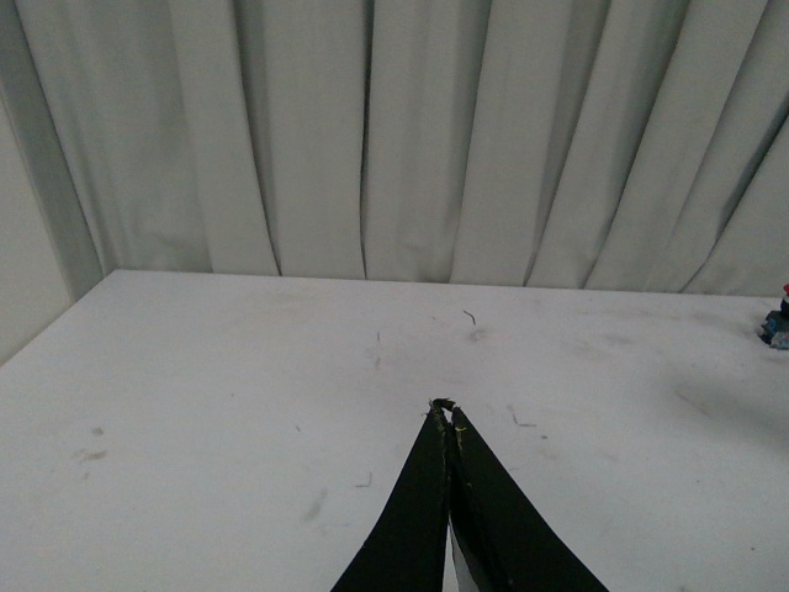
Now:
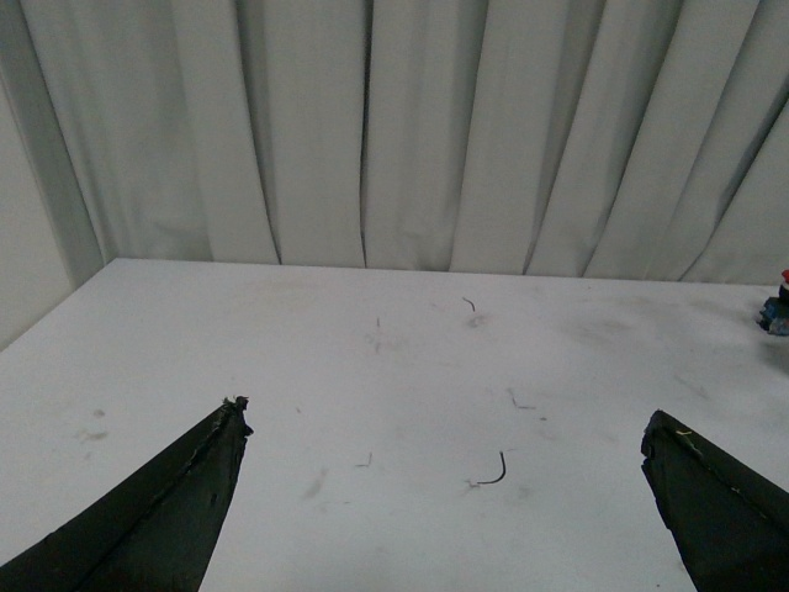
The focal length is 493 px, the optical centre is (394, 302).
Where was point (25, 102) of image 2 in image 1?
[23, 116]
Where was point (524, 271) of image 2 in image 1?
[525, 283]
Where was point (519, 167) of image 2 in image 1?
[520, 179]
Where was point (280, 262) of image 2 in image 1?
[280, 273]
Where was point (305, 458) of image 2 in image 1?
[304, 478]
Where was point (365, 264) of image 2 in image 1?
[365, 276]
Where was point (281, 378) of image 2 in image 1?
[281, 394]
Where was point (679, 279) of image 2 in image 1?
[681, 291]
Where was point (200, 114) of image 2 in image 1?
[199, 127]
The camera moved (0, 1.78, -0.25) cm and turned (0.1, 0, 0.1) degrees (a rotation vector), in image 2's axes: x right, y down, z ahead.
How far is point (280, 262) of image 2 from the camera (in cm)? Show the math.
Match in image 1: (280, 273)
Lens distortion: small
Corrected for the turn = (280, 273) rotated by (-0.1, 0, -0.1) degrees = (280, 274)
Disparity in y = 274 − 262 = 12 px
Pixels from centre = 274 − 302 = -28 px
Depth = (focal length × move down − pixels from centre × move ahead) / disparity = (493 × 1.78 − (-28) × (-0.25)) / 12 = (877.54 − 7) / 12 = 870.54 / 12 = 72.5 cm
